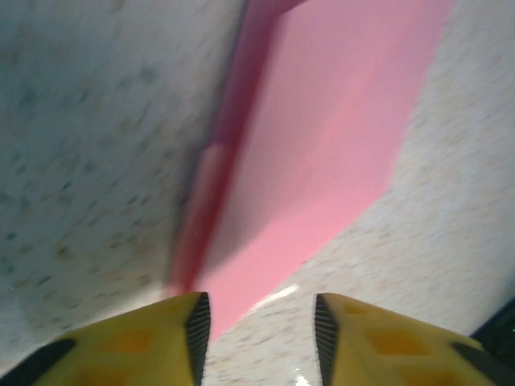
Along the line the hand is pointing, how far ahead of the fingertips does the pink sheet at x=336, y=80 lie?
5.4 centimeters
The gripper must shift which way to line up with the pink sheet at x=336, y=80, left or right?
Right
